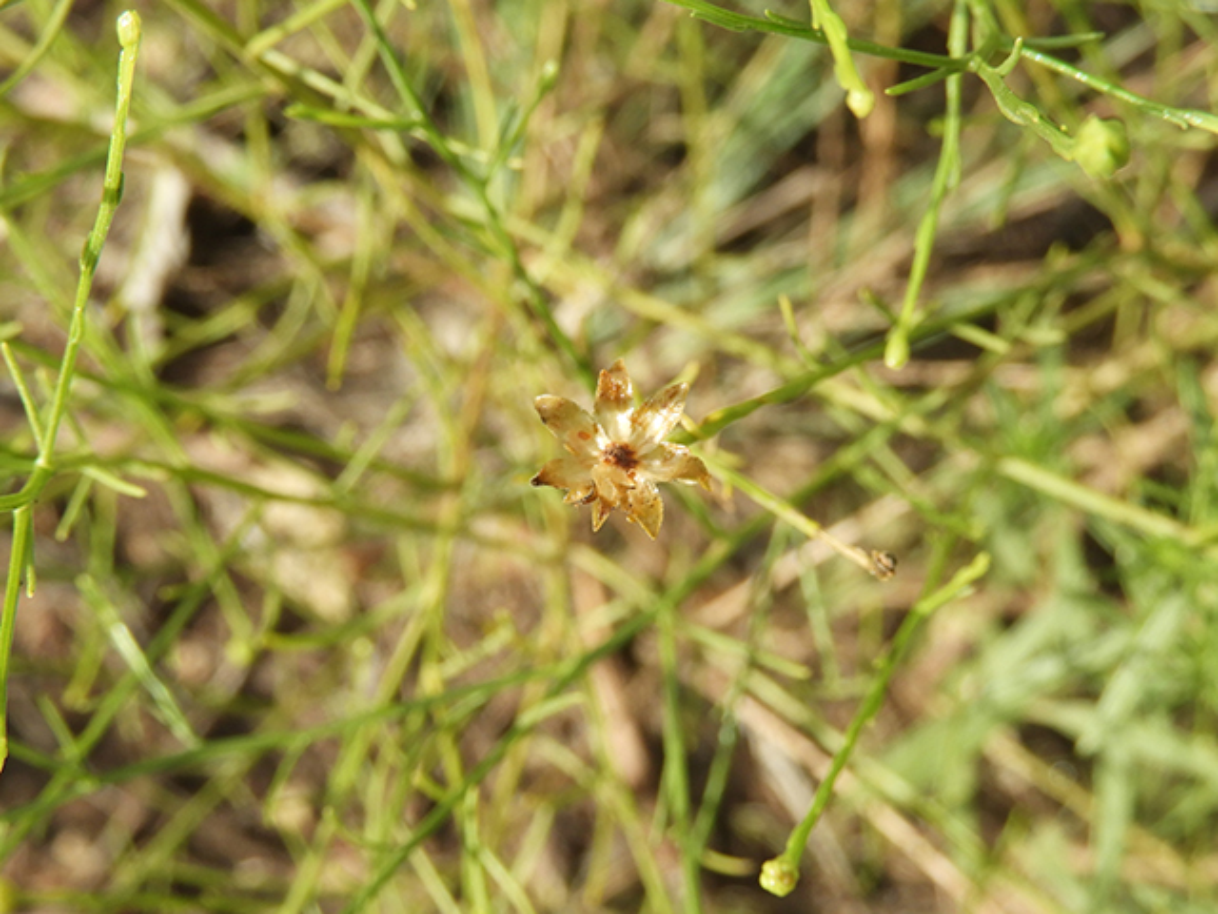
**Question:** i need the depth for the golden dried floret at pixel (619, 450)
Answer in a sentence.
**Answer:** Measured from the camera, the golden dried floret at pixel (619, 450) is 95 millimeters away.

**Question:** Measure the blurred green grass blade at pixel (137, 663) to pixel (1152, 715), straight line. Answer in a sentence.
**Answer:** The distance of the blurred green grass blade at pixel (137, 663) from pixel (1152, 715) is about 94 millimeters.

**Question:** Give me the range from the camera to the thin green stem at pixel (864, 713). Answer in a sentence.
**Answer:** Measured from the camera, the thin green stem at pixel (864, 713) is 98 millimeters away.

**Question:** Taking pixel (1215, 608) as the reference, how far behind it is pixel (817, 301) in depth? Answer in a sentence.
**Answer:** Along the viewing axis, pixel (817, 301) lies beyond pixel (1215, 608) by 33 millimeters.

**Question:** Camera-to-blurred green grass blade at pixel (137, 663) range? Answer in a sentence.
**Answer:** The camera sees the blurred green grass blade at pixel (137, 663) at a depth of 123 millimeters.

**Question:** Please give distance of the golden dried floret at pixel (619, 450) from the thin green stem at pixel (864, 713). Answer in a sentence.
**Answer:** A straight line from the golden dried floret at pixel (619, 450) to the thin green stem at pixel (864, 713) would be 23 millimeters long.

